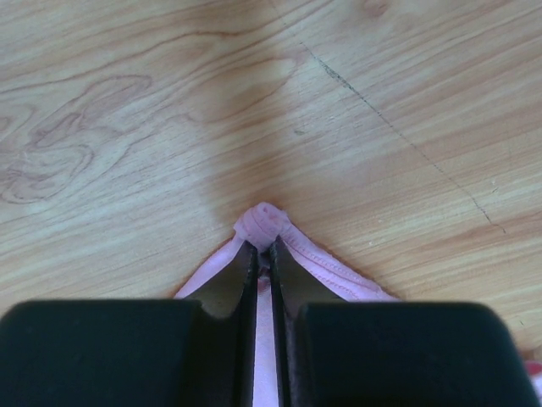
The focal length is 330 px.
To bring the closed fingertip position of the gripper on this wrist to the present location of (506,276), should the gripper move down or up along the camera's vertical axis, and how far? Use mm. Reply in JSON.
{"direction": "down", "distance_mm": 19}

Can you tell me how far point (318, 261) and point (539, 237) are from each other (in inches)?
4.39

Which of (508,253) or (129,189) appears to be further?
(508,253)

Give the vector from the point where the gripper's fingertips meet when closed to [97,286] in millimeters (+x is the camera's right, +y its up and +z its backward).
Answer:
(-82, -21, -10)

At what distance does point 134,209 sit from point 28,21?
74 mm

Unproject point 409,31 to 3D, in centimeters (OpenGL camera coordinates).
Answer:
(5.0, 6.0, -11.4)

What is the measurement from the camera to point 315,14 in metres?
0.11

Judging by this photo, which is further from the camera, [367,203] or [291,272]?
[367,203]

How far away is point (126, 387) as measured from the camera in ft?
0.10

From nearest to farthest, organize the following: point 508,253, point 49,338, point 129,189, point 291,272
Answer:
1. point 49,338
2. point 291,272
3. point 129,189
4. point 508,253

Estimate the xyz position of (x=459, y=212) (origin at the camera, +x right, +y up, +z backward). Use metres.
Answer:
(0.089, -0.005, -0.151)

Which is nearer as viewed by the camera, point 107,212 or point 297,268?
point 297,268

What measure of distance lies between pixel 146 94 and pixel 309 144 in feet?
0.21

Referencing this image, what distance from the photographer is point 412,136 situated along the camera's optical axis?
132 millimetres

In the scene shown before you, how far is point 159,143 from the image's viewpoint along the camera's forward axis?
128mm

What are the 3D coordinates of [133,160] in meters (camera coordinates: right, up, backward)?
(-0.053, 0.016, -0.130)

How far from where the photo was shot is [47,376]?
0.099ft

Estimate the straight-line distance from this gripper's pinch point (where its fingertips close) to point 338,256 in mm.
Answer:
37

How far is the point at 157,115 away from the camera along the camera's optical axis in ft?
0.40

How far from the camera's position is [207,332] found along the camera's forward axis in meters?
0.04

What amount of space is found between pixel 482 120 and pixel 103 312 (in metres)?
0.15

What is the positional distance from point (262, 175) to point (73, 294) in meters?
0.11

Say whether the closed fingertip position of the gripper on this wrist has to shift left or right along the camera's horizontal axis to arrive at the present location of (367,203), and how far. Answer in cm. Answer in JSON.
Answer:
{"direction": "right", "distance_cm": 4.5}

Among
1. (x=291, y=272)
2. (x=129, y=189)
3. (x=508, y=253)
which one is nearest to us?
(x=291, y=272)

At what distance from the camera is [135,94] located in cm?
11.8

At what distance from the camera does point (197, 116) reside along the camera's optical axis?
123mm

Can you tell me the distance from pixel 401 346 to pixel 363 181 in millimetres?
114
